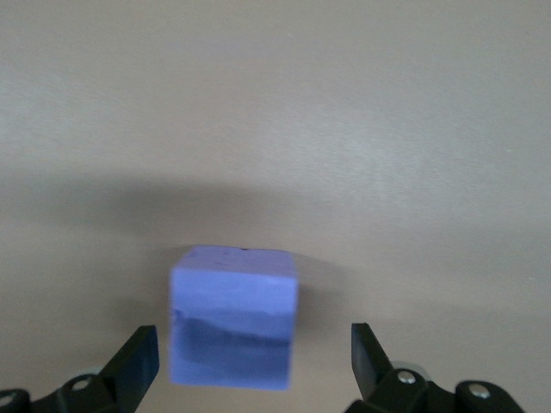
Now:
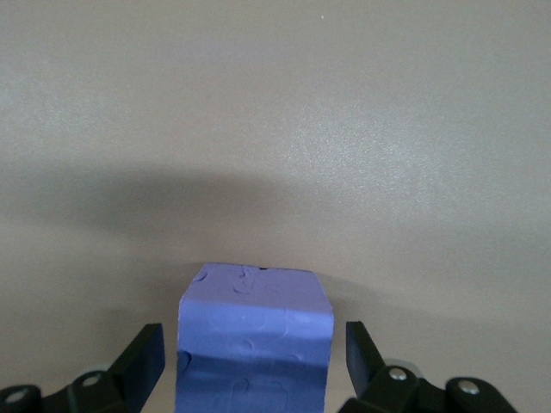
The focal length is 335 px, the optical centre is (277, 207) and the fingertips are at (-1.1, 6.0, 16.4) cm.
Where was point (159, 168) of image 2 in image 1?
[155, 168]
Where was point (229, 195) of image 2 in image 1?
[217, 193]
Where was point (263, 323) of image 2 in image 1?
[238, 285]
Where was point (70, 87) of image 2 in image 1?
[78, 97]
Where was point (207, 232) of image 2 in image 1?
[197, 225]
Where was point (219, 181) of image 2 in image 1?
[208, 182]
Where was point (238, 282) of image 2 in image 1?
[221, 258]
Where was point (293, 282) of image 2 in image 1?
[269, 259]
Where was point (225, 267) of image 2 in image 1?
[212, 248]
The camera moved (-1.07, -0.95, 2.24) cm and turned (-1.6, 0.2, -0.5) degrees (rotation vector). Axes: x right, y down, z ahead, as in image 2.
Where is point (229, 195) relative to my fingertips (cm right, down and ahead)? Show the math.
In image 1: (217, 193)
Lens distortion: small
Without the rotation = (217, 193) rotated by (1.6, -0.2, 0.5) degrees = (216, 183)
Shift in x = 216 - 229 = -13 px
Pixels from centre = 216 - 277 = -61 px
Depth = (focal length × move right - pixels from centre × move ahead) / shift = (335 × (-1.07) - (-61) × 2.24) / (-13) = (-358.45 - (-136.64)) / (-13) = -221.81 / (-13) = 17.1 cm
Right of the camera = (x - centre x) × depth / focal length = (229 - 277) × 17.1 / 335 = -2.5 cm
Down from the camera = (y - centre y) × depth / focal length = (195 - 207) × 17.1 / 335 = -0.6 cm
Offset = (right, down, depth) - fingertips = (-2.5, -0.6, 17.1) - (-1.1, 6.0, 16.4) = (-1.4, -6.6, 0.7) cm
Is that point where the fingertips would close? no
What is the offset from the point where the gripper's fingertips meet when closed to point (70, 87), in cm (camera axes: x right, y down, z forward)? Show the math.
In image 1: (78, 97)
Lens distortion: small
Without the rotation = (78, 97) rotated by (1.6, -0.2, 0.5) degrees = (75, 85)
Shift in x = 75 - 70 = 5 px, too small to triangulate
Estimated depth ≈ 16.9 cm
Right of the camera ≈ -10.6 cm
Down from the camera ≈ -6.2 cm
Offset = (right, down, depth) - fingertips = (-10.6, -6.2, 16.9) - (-1.1, 6.0, 16.4) = (-9.5, -12.2, 0.5) cm
Is that point where the fingertips would close? no
